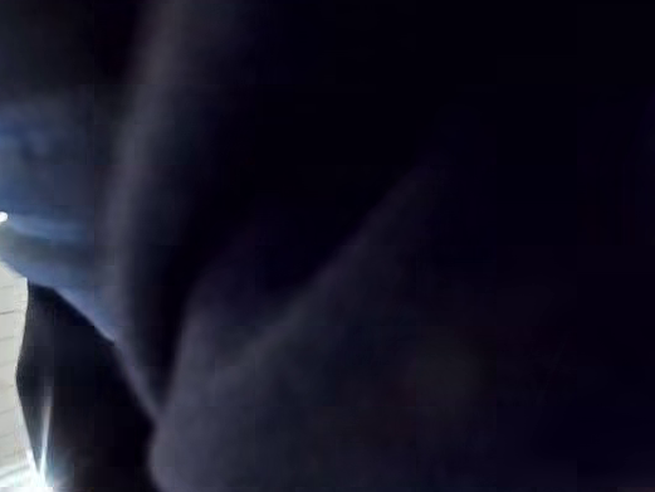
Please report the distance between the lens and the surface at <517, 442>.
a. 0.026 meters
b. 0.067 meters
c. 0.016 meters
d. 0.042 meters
d
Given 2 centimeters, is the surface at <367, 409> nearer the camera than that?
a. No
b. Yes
a
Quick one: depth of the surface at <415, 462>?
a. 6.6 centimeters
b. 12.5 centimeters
a
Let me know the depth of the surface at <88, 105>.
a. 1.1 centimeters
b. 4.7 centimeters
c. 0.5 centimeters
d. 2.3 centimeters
b
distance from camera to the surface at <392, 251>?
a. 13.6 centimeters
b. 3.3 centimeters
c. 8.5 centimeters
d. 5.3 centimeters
d
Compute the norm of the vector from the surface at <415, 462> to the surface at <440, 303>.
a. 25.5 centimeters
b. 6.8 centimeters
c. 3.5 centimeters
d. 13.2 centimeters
c
